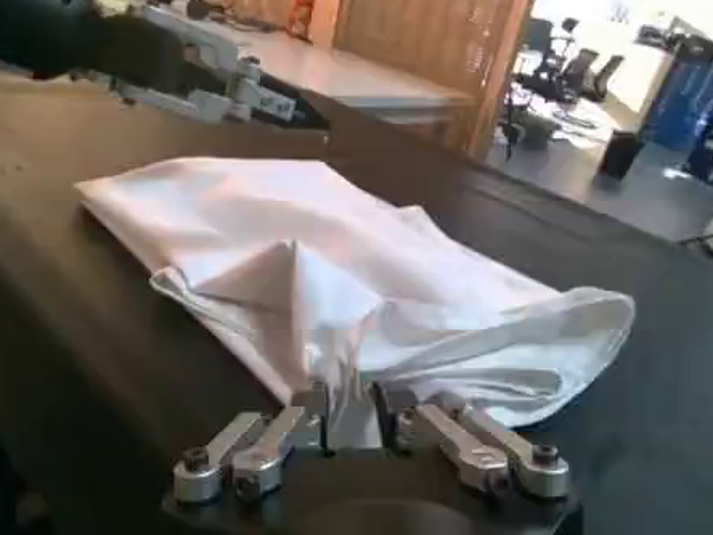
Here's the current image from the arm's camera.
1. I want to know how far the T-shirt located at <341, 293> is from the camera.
25.8cm
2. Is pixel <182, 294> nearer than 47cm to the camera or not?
Yes
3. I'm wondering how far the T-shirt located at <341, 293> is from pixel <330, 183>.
17.9cm
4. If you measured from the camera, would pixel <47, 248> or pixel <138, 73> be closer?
Pixel <138, 73>
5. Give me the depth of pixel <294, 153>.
56.4cm
